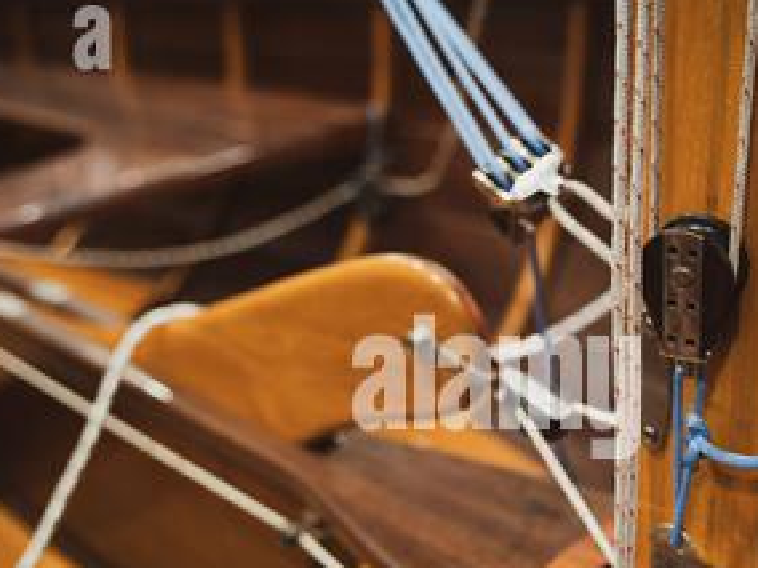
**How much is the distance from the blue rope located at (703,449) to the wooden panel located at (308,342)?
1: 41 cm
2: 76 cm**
1

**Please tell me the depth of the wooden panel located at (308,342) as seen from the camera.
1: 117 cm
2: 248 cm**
1

